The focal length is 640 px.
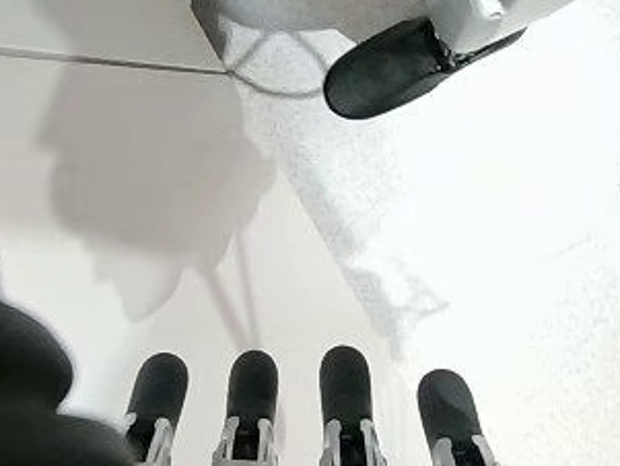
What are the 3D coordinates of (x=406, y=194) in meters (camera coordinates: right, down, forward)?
(0.098, -0.039, 0.667)

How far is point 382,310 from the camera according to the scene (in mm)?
696

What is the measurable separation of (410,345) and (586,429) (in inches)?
7.94

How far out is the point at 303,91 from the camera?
2.105ft

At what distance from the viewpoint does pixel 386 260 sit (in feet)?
2.242

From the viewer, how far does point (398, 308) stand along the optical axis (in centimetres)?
69.3

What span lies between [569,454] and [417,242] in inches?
11.13

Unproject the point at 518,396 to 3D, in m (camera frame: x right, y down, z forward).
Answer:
(0.220, 0.175, 0.704)

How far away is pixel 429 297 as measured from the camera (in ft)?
2.260

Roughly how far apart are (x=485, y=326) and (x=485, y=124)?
0.686ft

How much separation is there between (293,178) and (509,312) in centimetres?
26.5

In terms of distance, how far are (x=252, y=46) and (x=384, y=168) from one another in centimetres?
17.7

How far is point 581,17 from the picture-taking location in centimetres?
62.5

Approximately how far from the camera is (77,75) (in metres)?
0.253

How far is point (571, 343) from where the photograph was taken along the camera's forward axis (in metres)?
0.691

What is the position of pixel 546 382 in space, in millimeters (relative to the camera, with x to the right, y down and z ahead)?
(248, 158, 700)

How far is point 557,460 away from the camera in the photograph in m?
0.715

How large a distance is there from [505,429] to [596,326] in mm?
144
